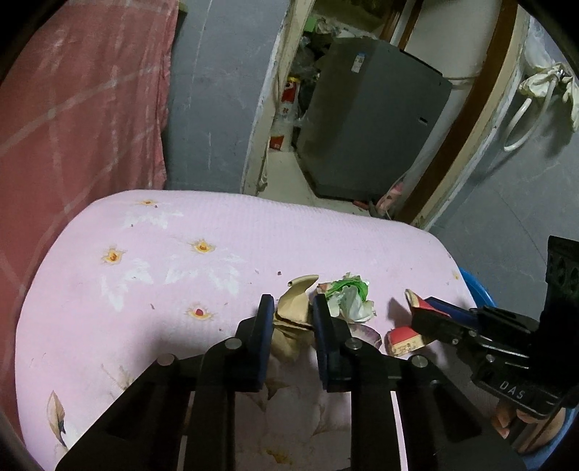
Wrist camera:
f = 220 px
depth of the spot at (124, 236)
about 5.1 in
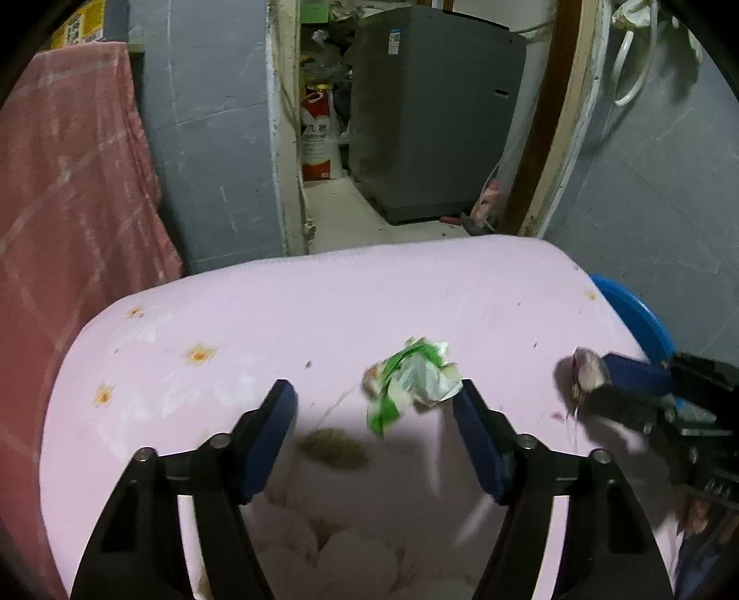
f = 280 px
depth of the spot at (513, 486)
about 2.4 in
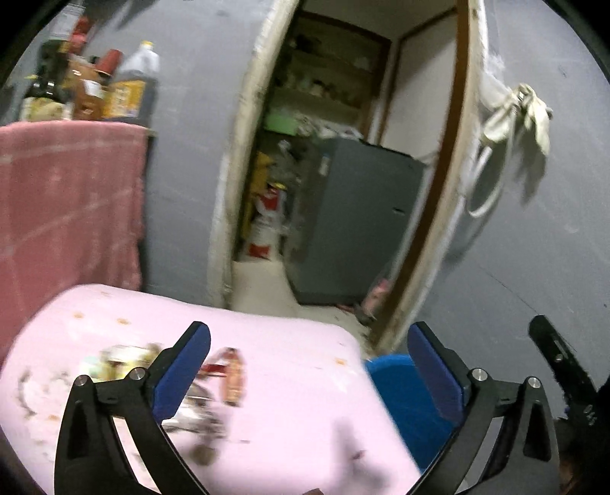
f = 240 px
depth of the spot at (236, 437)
about 6.0 in
